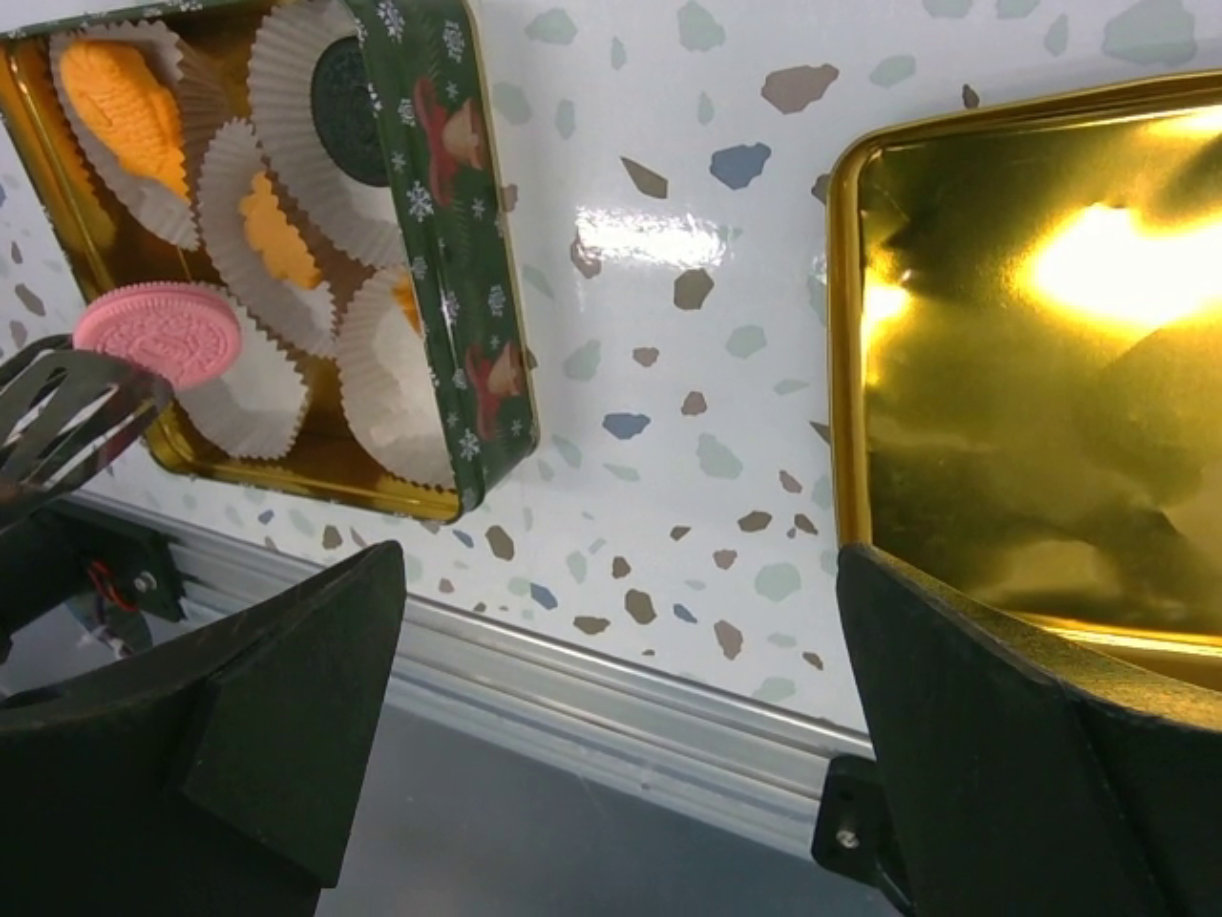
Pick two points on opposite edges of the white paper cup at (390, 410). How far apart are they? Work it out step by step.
Actual span ~ 7.8 cm
Endpoints: (363, 287), (406, 479)
Span in pixels = sqrt((406 - 363)**2 + (479 - 287)**2) = 197 px
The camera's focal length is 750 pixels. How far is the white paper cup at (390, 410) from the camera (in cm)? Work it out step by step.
Distance from the camera = focal length * actual span / span in pixels = 750 * 7.8 / 197 = 29.7 cm
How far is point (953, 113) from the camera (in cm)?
18.9
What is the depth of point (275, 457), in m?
0.322
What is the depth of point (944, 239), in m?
0.209
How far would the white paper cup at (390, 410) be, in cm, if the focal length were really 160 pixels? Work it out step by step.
Distance from the camera = focal length * actual span / span in pixels = 160 * 7.8 / 197 = 6.3 cm
